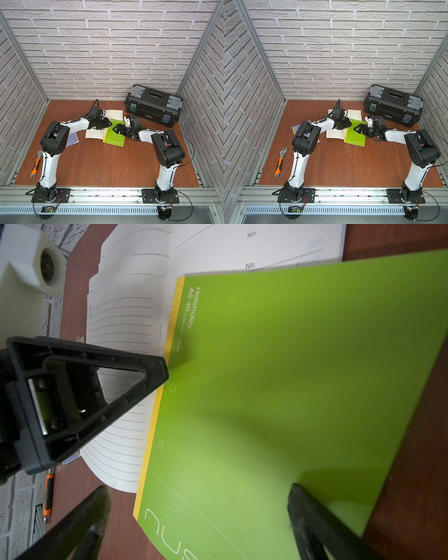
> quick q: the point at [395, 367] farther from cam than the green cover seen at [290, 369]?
Nope
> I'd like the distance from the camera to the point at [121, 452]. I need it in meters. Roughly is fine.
0.19 m
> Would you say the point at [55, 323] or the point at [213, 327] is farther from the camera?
The point at [55, 323]
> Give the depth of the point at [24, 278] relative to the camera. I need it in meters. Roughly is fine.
0.11 m
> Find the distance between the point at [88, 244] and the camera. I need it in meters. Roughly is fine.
0.35 m
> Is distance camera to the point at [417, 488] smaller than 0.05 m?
Nope
